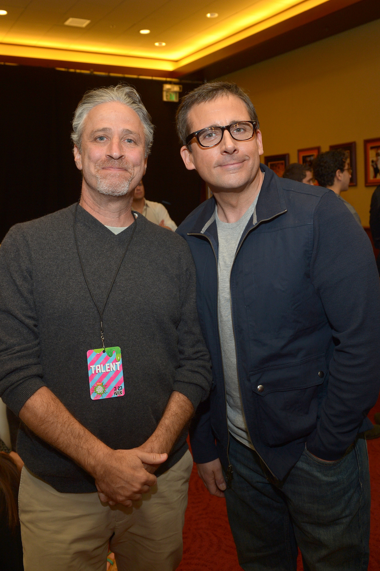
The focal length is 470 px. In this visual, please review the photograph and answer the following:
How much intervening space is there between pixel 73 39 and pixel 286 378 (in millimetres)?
7470

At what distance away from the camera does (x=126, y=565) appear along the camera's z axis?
4.85 ft

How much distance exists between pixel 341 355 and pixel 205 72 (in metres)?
7.70

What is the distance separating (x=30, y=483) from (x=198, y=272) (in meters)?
0.81

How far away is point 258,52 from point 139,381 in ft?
21.6

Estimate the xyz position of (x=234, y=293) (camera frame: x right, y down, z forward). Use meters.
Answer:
(0.13, 0.02, 1.37)

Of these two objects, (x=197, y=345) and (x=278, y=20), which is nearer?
(x=197, y=345)

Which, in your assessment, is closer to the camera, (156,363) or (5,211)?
(156,363)

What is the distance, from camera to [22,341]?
1.27m

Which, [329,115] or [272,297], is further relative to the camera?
[329,115]

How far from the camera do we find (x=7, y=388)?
1242 millimetres

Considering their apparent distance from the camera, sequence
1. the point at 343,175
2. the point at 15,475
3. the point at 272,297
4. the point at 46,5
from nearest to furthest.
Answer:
the point at 272,297, the point at 15,475, the point at 343,175, the point at 46,5

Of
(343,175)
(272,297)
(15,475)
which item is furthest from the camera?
(343,175)

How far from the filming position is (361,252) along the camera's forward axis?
1216mm

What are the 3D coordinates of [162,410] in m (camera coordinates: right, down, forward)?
(-0.08, 0.37, 1.40)

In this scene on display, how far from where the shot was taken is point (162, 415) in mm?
1406

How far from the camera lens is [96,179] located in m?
1.43

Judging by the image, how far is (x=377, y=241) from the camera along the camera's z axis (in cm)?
337

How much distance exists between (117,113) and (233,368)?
868 mm

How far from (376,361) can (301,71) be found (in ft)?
20.6

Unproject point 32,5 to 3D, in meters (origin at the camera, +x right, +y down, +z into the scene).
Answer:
(-1.95, -3.47, 5.89)

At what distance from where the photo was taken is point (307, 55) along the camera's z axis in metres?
6.44

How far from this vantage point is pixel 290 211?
1.33 meters
